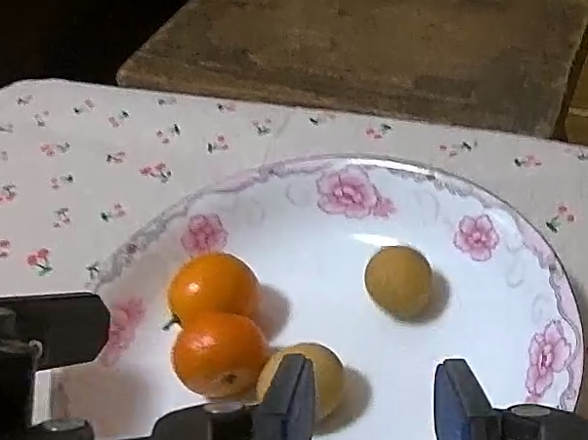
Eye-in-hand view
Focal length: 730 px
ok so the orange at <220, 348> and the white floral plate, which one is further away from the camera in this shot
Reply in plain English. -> Comparing how far the orange at <220, 348> and the white floral plate are from the camera, the farther is the white floral plate.
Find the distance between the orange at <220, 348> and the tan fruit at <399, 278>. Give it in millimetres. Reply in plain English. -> As the crow flies, the orange at <220, 348> to the tan fruit at <399, 278> is 71 mm.
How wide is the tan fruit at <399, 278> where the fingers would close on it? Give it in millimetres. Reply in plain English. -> The width across the tan fruit at <399, 278> works out to 25 mm.
